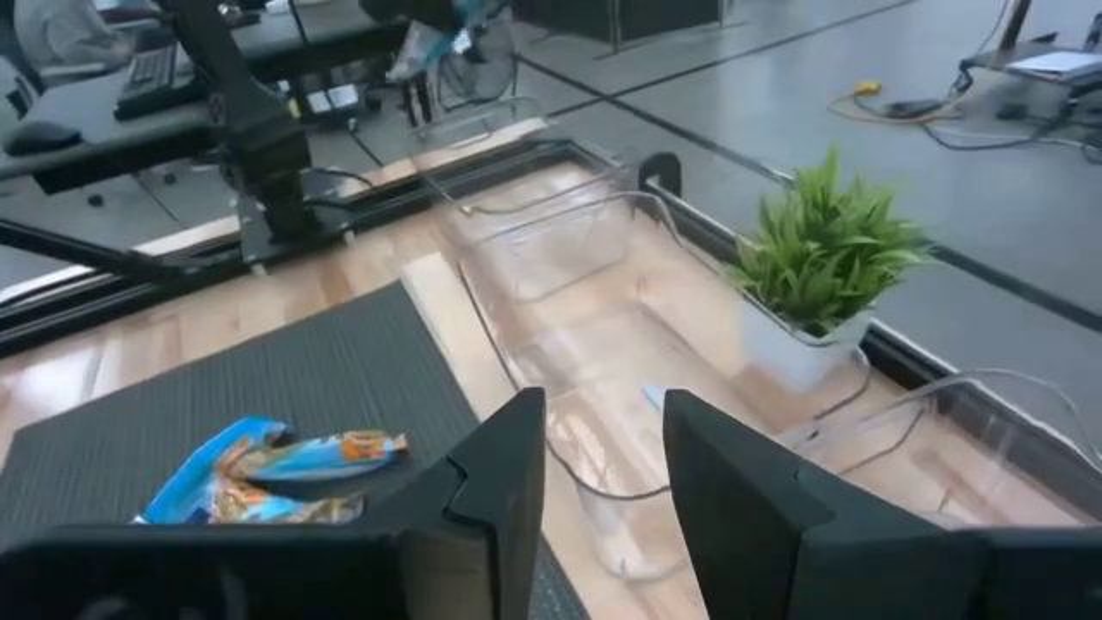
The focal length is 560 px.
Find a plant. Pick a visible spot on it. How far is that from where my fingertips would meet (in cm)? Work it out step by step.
Where the fingertips would meet: pixel (606, 408), depth ≈ 10.9 cm
Plant: pixel (832, 250), depth ≈ 33.9 cm
Forward = object depth - fingertip depth = 33.9 - 10.9 = 23.0 cm
Right of the fingertips ≈ 16.0 cm
Down from the fingertips ≈ -5.7 cm
Total distance = √(forward² + right² + down²) = √(23.0² + 16.0² + (-5.7)²) = 28.6 cm
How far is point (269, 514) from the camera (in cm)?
35.6
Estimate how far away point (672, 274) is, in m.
0.545
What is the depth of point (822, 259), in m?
0.343
